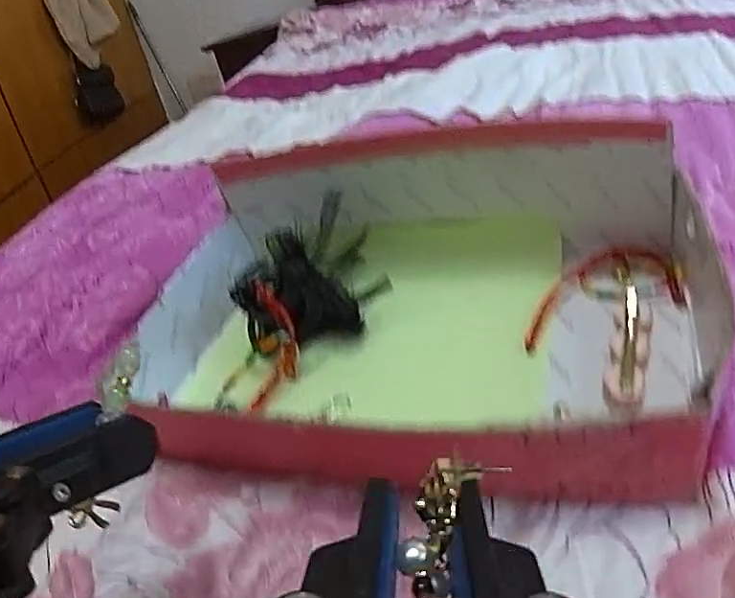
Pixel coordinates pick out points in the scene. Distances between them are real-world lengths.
- How far do you reckon the point at (604,470) is from the point at (296,272)? Tell me briefly.
- Looks like 19.4cm.
- How much distance lies between the point at (135,429) and the point at (114,550), point to point? Tell me briefly.
- It comes to 11.7cm.
- Estimate the extra distance from the camera to the point at (368,42) compared with the point at (135,429). Tell me briefly.
- by 99.2cm
- How far back from the lens is the point at (114,550)? Tell me briefly.
- It's about 23.9cm away.
- Length of the straight line joining the point at (368,42) and the point at (307,169)? Tell me briefly.
- Somewhere around 94.0cm.
